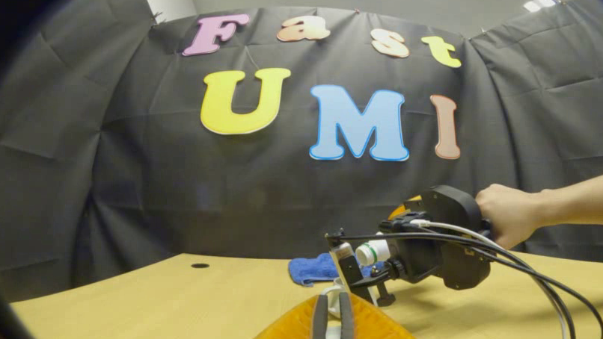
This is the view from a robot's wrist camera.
### How far apart are point column 405, row 155 and point column 452, row 126 in real space, point to point? Answer in a sentence.
I'd say 30.0 cm.

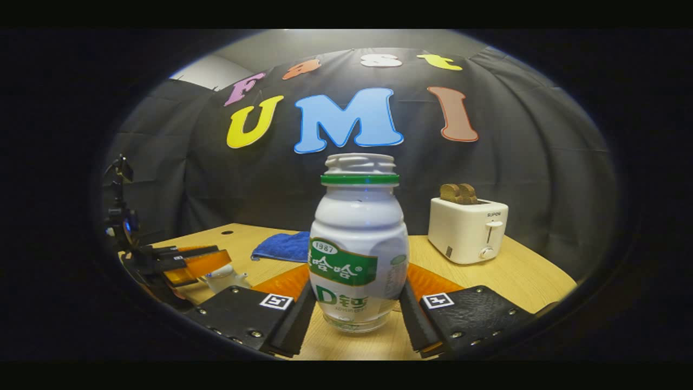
### How far apart are point column 232, row 164 and point column 339, row 105 in real space, point to point? Answer in a sentence.
I'd say 57.1 cm.

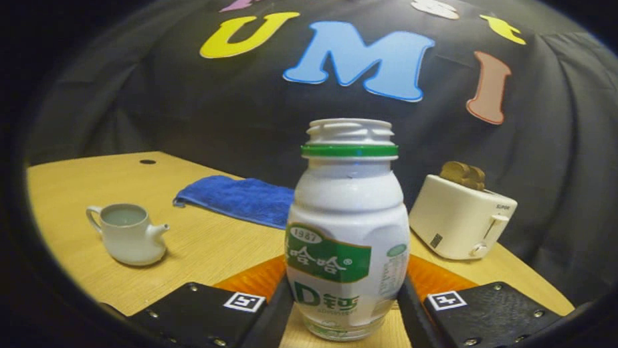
### How far apart are point column 381, row 203 and point column 398, row 250 in real space, point to point? Answer in a sentence.
I'd say 2.9 cm.

